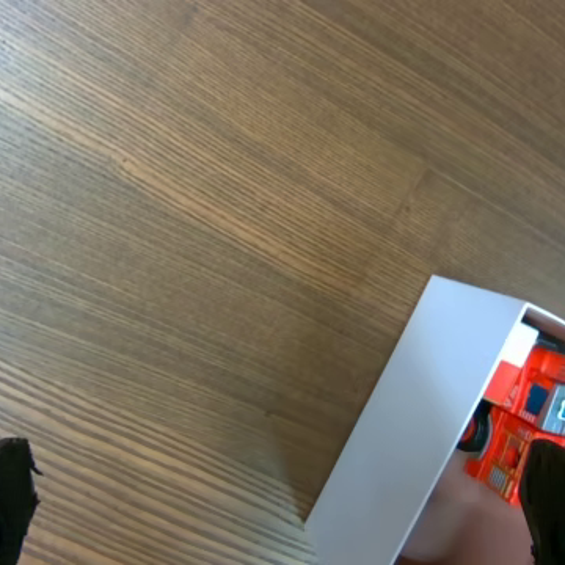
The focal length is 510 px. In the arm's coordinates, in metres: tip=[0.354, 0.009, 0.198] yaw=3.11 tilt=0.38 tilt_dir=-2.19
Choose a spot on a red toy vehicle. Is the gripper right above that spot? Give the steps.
Red toy vehicle: pixel (539, 407)
Spot straight below the gripper: (200, 290)
Gap right in the image ≈ 0.191 m
Gap up in the image ≈ -0.064 m
Image right, in the arm's axes = (cos(yaw), sin(yaw)) = (cos(3.11), sin(3.11)) = (-1.000, 0.032)
Image up, in the arm's axes = (-sin(yaw), cos(yaw)) = (-0.032, -1.000)
Move = gap right · image right + gap up · image up = 0.191 · (-1.000, 0.032) + (-0.064) · (-0.032, -1.000) = (-0.189, 0.070) m
Target = tip + move = (0.354, 0.009) + (-0.189, 0.070) = (0.165, 0.079) m
Length of the move = √((-0.189)² + 0.070²) = 0.202 m
Lined up (within 0.02 m)? 0.202 ≥ 0.02, so no
